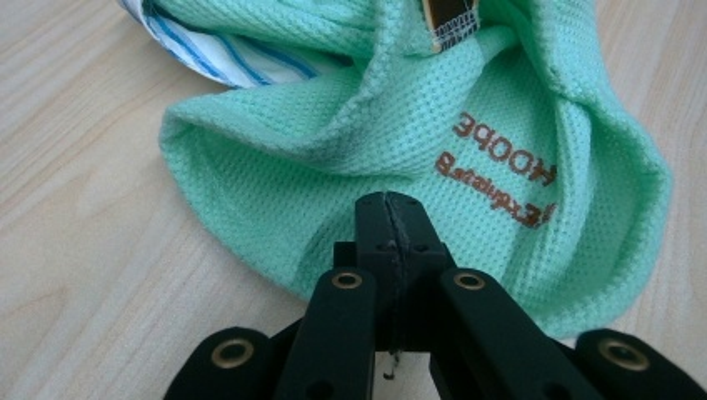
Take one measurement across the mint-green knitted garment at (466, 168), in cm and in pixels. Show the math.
Physical size ≈ 13.1 cm
Edges: (169, 168), (666, 168)
Apparent size = 666 - 169 = 497 px
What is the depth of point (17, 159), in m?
0.119
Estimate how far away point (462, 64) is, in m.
0.096
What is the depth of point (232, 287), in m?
0.109
